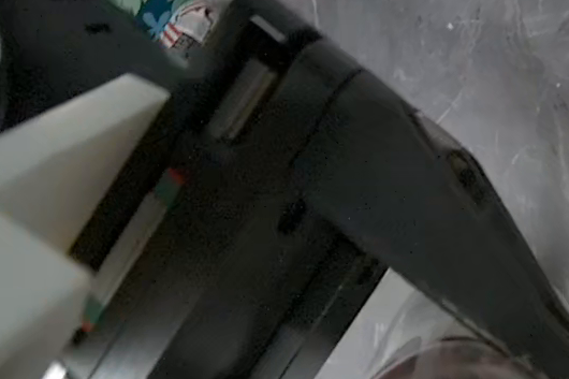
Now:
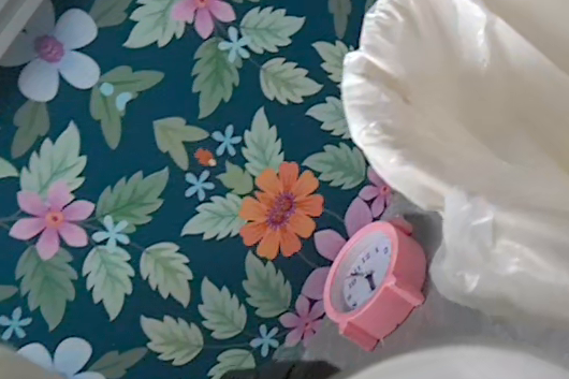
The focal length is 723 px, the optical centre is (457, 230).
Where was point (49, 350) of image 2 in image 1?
out of view
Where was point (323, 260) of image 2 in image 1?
out of view
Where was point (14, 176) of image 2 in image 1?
out of view
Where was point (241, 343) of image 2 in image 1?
out of view
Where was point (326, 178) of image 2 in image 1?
out of view
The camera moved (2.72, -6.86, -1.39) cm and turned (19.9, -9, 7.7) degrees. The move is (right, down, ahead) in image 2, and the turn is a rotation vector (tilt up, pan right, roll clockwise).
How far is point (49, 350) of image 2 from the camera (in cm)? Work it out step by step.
Match in image 1: out of view, so can't triangulate
Depth by eye ≈ 70.4 cm
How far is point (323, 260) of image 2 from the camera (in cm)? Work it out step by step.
Match in image 1: out of view, so can't triangulate
Depth by eye ≈ 86.1 cm
